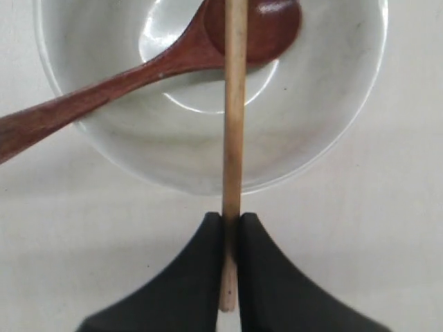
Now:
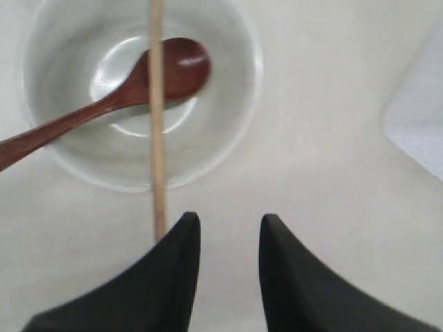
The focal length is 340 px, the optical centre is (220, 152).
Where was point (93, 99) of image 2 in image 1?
[140, 60]
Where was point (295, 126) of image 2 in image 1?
[408, 107]
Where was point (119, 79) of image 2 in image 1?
[175, 33]
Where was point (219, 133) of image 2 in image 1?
[313, 115]
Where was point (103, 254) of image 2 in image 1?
[147, 256]
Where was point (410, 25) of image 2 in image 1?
out of view
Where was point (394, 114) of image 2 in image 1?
out of view
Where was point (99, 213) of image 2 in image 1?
[144, 205]
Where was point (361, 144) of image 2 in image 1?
out of view
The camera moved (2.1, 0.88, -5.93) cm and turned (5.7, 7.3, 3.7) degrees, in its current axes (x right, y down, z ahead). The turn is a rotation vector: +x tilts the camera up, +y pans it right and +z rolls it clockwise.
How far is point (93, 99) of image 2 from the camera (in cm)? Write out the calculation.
Same point in image 1: (140, 60)
Lens distortion: small
Without the rotation = (140, 60) rotated by (-5.7, -7.3, -3.7) degrees = (90, 99)
Parallax in x = 90 - 93 = -3 px, too small to triangulate
Depth by eye ≈ 22.6 cm
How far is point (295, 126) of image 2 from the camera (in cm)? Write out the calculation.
Same point in image 1: (408, 107)
Lens distortion: small
Without the rotation = (408, 107) rotated by (-5.7, -7.3, -3.7) degrees = (352, 133)
Parallax in x = 352 - 295 = 57 px
Pixels from centre = 352 - 220 = 132 px
Depth = (focal length · move right - pixels from centre · move ahead) / parallax = (340 · 2.1 - 132 · (-5.93)) / 57 = (714 - (-782.76)) / 57 = 1496.76 / 57 = 26.3 cm
